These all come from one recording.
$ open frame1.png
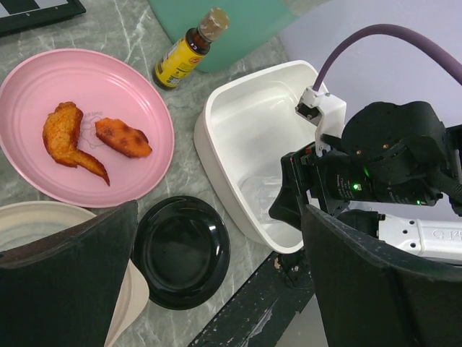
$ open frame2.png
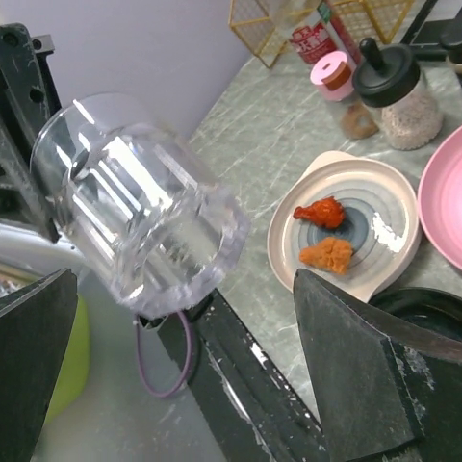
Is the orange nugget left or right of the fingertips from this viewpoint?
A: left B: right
B: right
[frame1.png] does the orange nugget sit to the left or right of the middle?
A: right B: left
B: left
